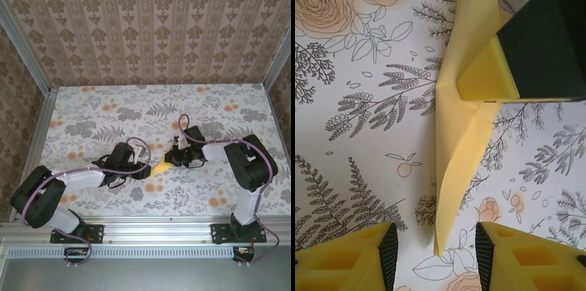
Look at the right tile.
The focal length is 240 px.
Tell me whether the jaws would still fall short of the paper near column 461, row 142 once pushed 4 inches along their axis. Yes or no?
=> No.
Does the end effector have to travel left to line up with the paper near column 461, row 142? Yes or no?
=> No.
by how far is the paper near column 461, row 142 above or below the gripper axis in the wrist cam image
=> Up: 0.4 inches.
